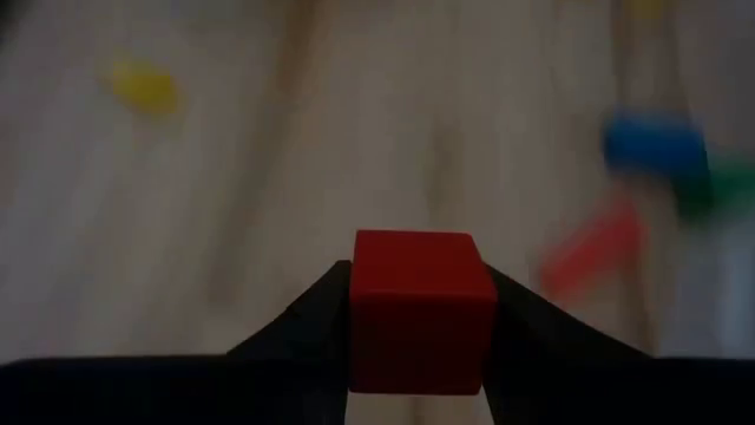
Question: Check whether the width of the small red cube is under 0.5 in. Write 1 for yes and 0 for no.
Answer: 0

